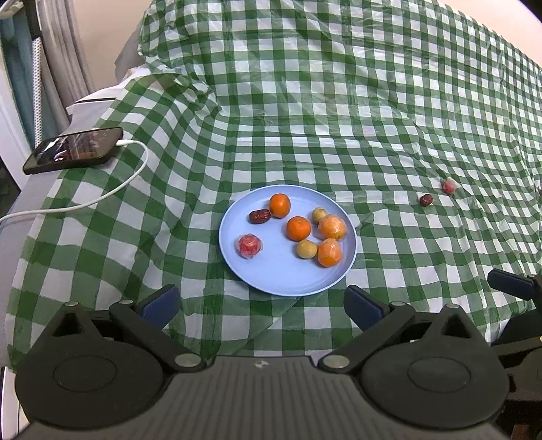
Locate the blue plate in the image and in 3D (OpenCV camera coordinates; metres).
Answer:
[271, 281], at (0.010, 0.072, 0.327)

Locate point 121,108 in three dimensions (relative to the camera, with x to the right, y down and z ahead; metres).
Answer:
(-0.240, -0.200, 0.342)

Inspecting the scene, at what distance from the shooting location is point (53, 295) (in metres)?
0.16

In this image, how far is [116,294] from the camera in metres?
0.21

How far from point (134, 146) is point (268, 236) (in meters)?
0.24

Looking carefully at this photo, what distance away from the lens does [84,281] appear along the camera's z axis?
0.590ft

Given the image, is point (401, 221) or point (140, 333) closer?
point (140, 333)

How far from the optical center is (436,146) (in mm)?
531

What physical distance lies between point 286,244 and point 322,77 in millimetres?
443

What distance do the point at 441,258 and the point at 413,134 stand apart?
0.35m

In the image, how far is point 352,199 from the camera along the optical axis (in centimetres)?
42.7

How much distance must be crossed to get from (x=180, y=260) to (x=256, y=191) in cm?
16.3

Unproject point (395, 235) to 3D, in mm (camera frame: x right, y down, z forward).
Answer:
(219, 15, 377)

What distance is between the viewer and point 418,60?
1.577 ft

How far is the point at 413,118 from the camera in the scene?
1.817 feet

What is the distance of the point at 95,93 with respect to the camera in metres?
0.34

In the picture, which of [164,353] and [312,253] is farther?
[312,253]
